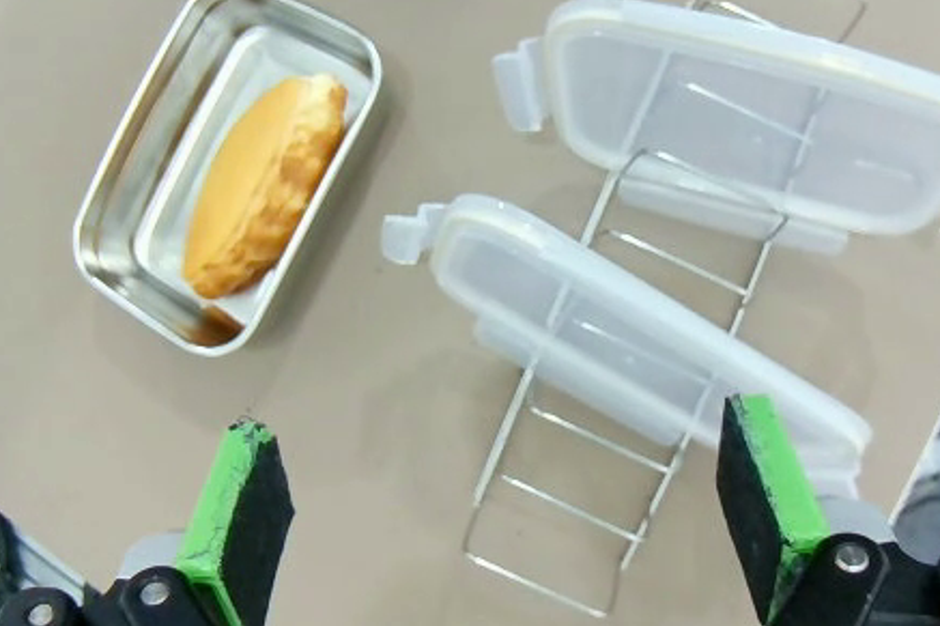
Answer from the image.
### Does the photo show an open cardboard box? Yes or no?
No

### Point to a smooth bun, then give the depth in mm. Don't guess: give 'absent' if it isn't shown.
(267, 179), 398 mm

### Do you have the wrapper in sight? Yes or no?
No

